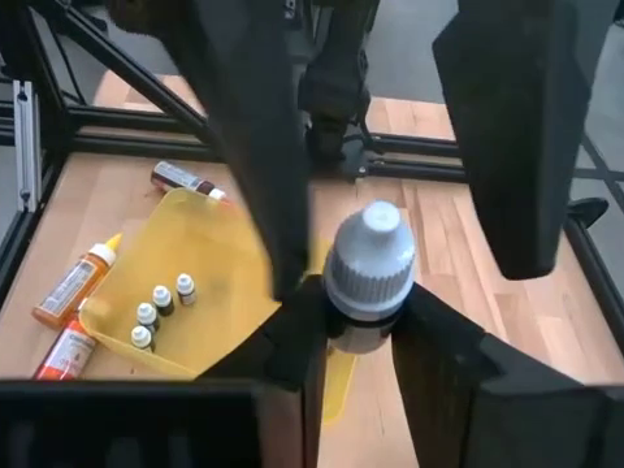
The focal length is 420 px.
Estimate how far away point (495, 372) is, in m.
0.062
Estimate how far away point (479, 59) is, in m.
0.101
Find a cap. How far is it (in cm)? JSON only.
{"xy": [141, 336], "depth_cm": 40.5}
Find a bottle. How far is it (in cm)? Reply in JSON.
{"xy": [51, 312], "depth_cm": 41.0}
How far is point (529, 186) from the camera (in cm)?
8.5
